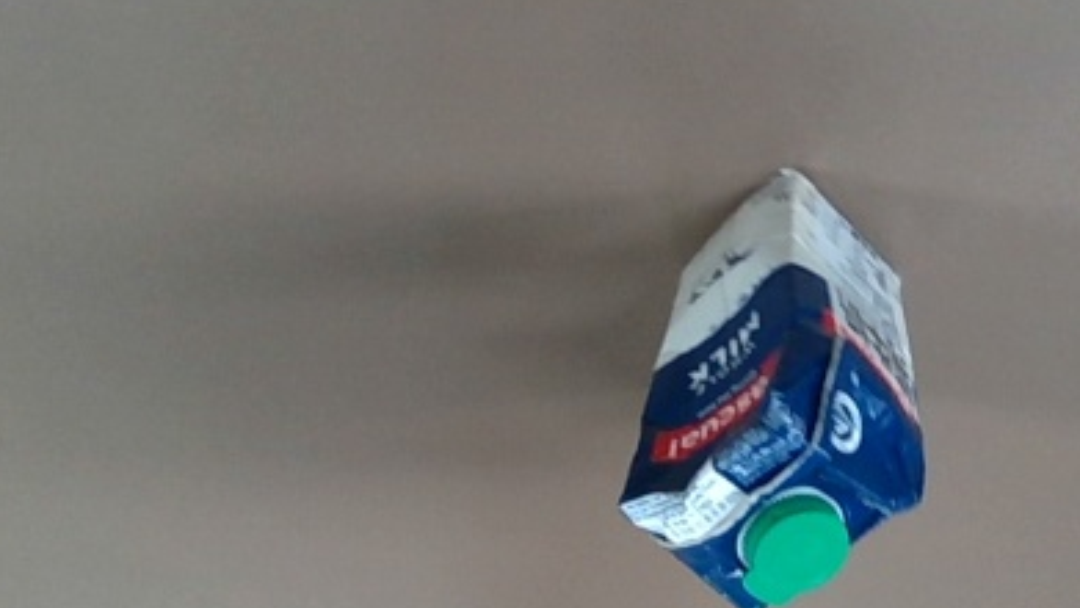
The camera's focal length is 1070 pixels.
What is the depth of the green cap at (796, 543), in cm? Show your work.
Physical span ~ 3.2 cm
Edge pixels: (748, 569), (841, 520)
Span in the image = sqrt((841 - 748)**2 + (569 - 520)**2) = 105 px
Depth = focal length * physical span / span in the image = 1070 * 3.2 / 105 = 32.6 cm
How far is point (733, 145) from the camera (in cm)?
47.4
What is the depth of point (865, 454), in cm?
32.8
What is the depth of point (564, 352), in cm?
52.9
